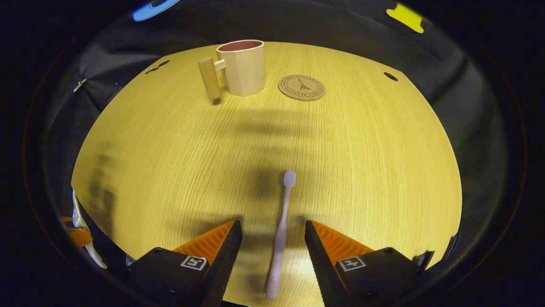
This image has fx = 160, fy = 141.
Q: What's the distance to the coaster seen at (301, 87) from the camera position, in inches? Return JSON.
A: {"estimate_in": 10.2}
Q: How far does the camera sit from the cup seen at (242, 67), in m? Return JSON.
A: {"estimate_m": 0.194}
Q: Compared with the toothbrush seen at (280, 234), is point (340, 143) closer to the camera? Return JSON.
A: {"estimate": false}
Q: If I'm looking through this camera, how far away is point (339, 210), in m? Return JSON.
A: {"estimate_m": 0.155}
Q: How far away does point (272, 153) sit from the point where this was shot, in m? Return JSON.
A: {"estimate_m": 0.193}
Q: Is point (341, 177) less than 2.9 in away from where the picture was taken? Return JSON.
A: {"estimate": false}
